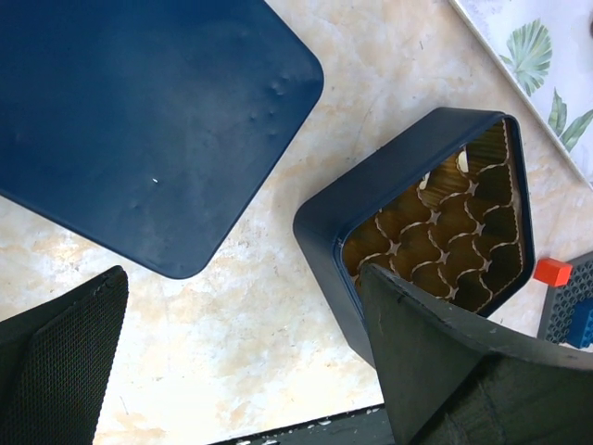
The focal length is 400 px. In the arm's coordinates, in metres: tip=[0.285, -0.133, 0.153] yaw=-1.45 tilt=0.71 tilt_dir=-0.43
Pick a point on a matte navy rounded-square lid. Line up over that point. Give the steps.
Matte navy rounded-square lid: at (118, 108)
Spot straight below the gripper: (161, 202)
Offset right in the picture ≈ -0.024 m
Offset up in the picture ≈ 0.059 m
Picture right, in the arm's axes = (cos(yaw), sin(yaw)) = (cos(-1.45), sin(-1.45)) = (0.121, -0.993)
Picture up, in the arm's axes = (-sin(yaw), cos(yaw)) = (0.993, 0.121)
Move = offset right × picture right + offset up × picture up = -0.024 × (0.121, -0.993) + 0.059 × (0.993, 0.121) = (0.056, 0.031) m
New position = tip + move = (0.285, -0.133) + (0.056, 0.031) = (0.341, -0.102) m
Distance to move = √(0.056² + 0.031²) = 0.064 m
Lined up before moving (within 0.02 m)? 0.064 ≥ 0.02, so no
